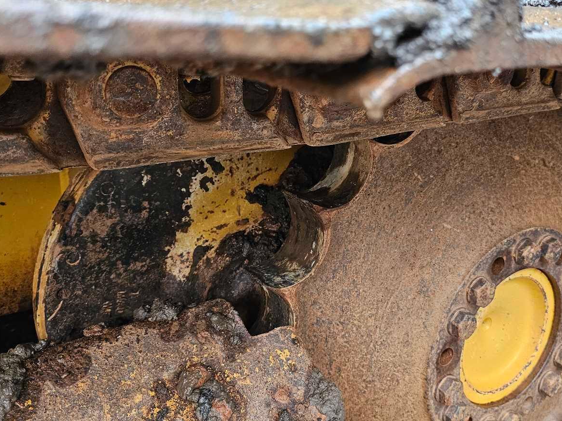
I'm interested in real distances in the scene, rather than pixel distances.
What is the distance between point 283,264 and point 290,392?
254 mm

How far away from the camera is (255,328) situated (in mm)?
1367

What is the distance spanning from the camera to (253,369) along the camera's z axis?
45.4 inches

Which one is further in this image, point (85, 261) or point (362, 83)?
point (85, 261)

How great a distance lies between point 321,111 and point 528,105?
0.45 m

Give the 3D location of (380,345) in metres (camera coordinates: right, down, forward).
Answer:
(0.20, 0.28, 1.37)

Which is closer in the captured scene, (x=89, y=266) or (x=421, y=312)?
(x=89, y=266)

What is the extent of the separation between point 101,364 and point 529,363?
3.62 feet

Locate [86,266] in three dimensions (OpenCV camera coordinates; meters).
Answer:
(-0.33, 0.09, 1.17)

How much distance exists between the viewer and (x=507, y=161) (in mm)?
1458

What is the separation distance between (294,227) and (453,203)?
13.5 inches

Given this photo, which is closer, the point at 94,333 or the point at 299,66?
the point at 299,66

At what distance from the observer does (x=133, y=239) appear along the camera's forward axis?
1205 millimetres

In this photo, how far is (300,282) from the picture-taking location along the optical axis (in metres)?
1.25

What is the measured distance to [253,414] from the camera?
1123 mm

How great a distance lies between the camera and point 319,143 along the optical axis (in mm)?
921

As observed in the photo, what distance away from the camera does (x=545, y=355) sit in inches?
66.7

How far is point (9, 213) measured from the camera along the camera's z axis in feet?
4.30

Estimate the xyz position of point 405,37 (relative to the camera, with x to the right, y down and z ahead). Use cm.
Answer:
(9, -13, 47)

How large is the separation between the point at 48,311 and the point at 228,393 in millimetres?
326

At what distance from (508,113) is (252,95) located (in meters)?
0.44

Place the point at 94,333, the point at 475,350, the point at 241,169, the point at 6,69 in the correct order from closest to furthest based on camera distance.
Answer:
the point at 6,69 < the point at 94,333 < the point at 241,169 < the point at 475,350

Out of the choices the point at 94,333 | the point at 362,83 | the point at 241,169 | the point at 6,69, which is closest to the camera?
the point at 362,83
